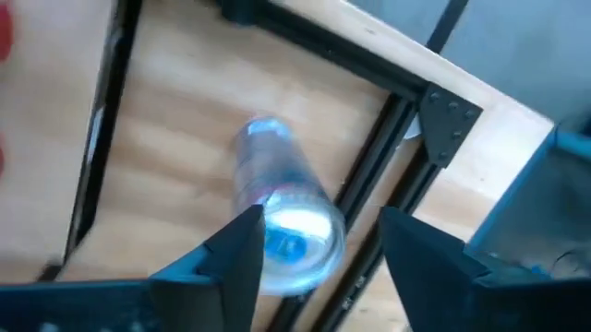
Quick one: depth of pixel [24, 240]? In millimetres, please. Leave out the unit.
205

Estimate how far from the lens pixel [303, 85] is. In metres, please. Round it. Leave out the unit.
0.24

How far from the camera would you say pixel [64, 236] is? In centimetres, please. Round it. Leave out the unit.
21

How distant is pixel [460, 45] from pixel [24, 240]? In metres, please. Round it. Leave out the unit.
1.31

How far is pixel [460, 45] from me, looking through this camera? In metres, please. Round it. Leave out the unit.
1.12

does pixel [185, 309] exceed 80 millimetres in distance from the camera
no

